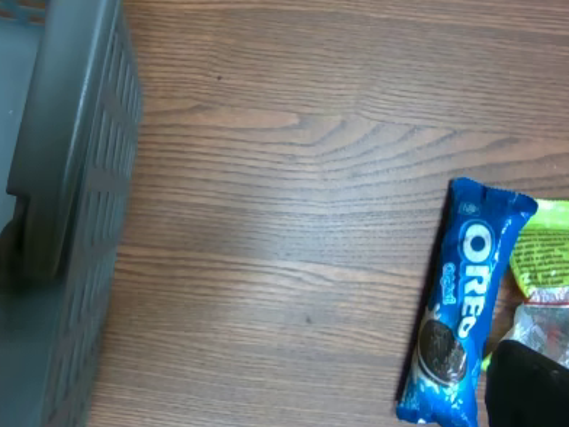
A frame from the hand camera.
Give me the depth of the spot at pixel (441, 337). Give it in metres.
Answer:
0.381 meters
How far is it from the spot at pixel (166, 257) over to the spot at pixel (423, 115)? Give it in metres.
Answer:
0.245 meters
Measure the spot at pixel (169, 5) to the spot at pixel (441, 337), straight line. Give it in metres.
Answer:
0.345 meters
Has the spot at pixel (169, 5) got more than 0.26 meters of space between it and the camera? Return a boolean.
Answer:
true
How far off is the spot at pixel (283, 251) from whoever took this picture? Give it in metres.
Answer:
0.393 meters
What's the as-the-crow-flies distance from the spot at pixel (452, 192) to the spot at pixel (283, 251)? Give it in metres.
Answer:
0.150 meters
